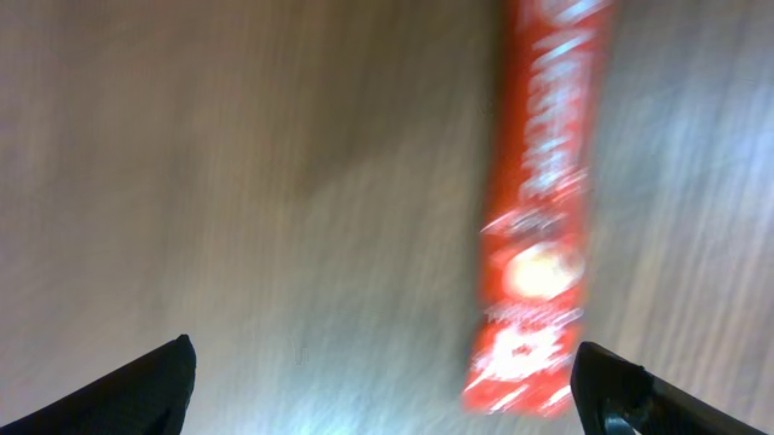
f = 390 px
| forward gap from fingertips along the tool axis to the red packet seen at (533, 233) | 1.5 in |
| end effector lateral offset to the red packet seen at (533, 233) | 1.9 in to the right |
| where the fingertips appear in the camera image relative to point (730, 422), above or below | above |
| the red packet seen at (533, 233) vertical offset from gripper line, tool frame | 0.6 in up |
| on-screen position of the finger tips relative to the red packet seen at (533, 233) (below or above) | below |
